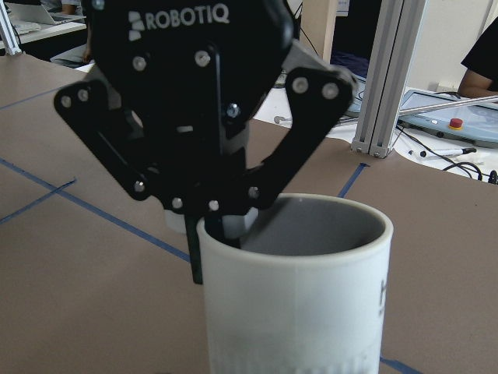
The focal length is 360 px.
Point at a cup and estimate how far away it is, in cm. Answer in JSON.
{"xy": [294, 298], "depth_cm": 14.2}
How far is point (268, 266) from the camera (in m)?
0.14
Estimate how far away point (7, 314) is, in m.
0.40
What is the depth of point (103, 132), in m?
0.16
